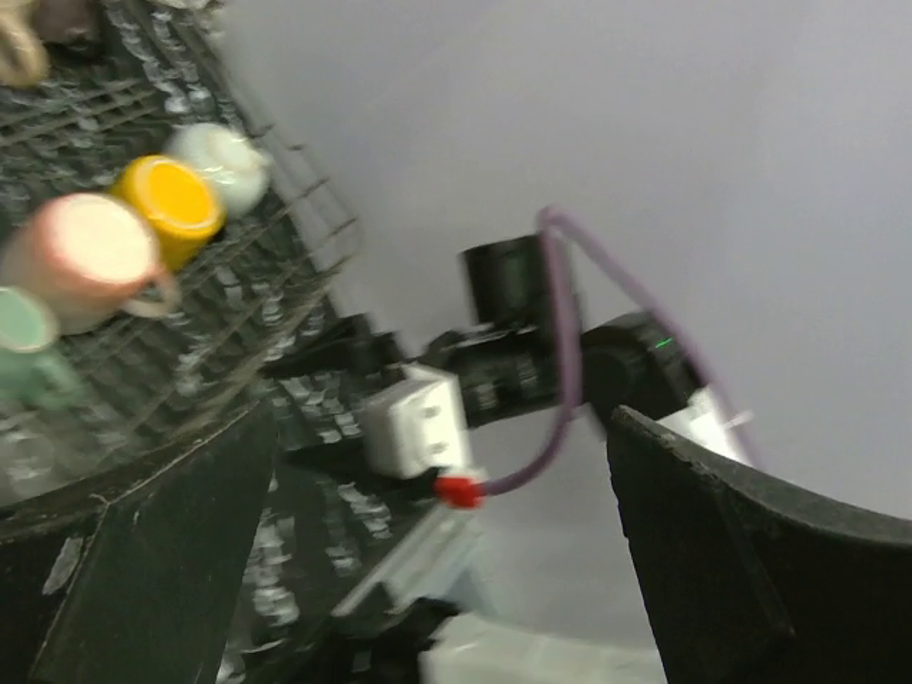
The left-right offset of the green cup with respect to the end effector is 28.3 centimeters left.
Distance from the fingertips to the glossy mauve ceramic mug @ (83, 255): 36.4 centimeters.
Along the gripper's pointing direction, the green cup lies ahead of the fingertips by 14.8 centimeters.
